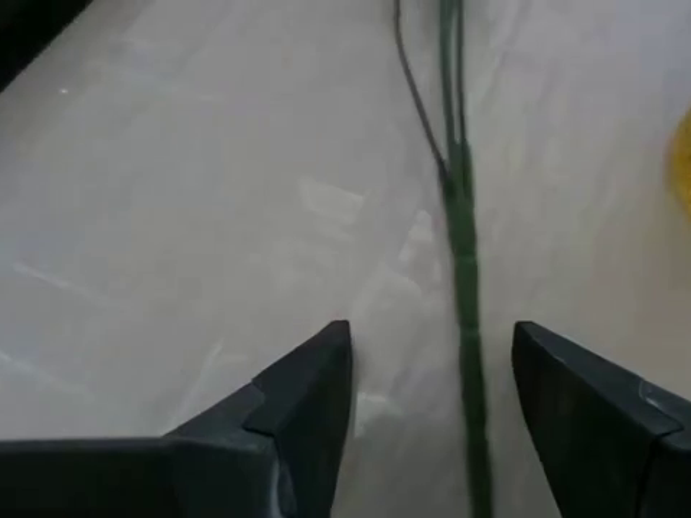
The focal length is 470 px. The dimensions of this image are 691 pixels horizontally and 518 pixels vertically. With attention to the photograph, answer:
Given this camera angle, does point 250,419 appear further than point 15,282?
No

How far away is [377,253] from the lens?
0.125 m

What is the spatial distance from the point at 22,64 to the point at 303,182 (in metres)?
0.106

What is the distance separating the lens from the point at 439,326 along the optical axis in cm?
11.4

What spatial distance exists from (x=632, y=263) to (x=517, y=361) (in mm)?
46

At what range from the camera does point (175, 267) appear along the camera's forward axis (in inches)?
5.09

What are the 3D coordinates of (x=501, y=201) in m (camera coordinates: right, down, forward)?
(0.044, -0.016, 0.127)

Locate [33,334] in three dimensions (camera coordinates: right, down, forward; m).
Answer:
(-0.079, 0.019, 0.125)

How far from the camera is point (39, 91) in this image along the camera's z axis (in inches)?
6.33

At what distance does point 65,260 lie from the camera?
13.3 cm

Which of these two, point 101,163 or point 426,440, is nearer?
point 426,440

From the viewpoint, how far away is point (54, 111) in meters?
0.157

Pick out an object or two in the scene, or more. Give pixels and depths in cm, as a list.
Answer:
- stem [462,260]: 12.1 cm

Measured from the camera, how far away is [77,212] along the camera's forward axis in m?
0.140

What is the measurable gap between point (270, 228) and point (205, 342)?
3.5cm

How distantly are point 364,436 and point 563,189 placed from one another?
8.5cm

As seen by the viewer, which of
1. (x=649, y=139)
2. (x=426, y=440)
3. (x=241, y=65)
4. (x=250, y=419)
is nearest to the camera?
(x=250, y=419)

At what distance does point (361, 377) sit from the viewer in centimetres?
11.2
